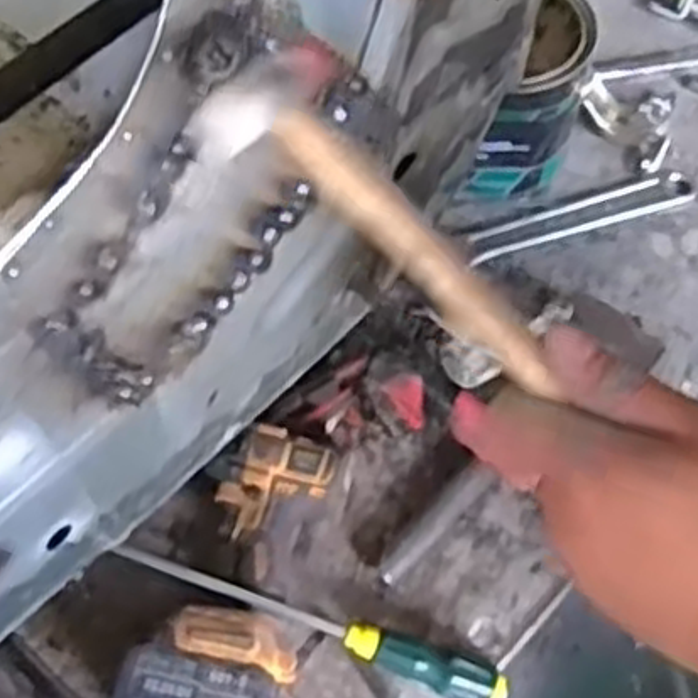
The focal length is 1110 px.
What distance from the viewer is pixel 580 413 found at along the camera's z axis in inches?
15.68

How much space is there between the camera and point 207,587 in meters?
0.88

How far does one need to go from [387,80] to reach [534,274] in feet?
2.03

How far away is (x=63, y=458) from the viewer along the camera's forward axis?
1.574ft

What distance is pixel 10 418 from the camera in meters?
0.48

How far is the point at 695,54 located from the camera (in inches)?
47.61

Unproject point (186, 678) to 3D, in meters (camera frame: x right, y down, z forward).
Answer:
(-0.115, 0.233, 0.795)

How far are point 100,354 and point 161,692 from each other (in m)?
0.39

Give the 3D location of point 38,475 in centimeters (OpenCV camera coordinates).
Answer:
(-13.3, 5.4, 47.5)

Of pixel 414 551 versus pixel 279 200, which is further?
pixel 414 551

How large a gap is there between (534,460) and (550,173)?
764 mm

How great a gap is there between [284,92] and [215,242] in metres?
0.11

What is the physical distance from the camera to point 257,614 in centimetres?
83.0

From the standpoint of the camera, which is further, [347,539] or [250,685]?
[347,539]

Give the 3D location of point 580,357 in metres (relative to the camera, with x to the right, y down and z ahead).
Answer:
(0.084, 0.003, 0.404)

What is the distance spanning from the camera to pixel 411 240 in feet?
1.32

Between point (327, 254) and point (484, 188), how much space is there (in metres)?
0.59

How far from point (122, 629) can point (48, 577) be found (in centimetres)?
37.7

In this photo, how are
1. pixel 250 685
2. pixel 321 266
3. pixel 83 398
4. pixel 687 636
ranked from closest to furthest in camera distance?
pixel 687 636
pixel 83 398
pixel 321 266
pixel 250 685

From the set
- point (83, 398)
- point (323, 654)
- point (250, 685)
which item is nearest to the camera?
point (83, 398)

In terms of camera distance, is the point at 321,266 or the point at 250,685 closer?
the point at 321,266

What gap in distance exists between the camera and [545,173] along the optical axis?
3.663 feet

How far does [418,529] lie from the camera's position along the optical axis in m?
0.91
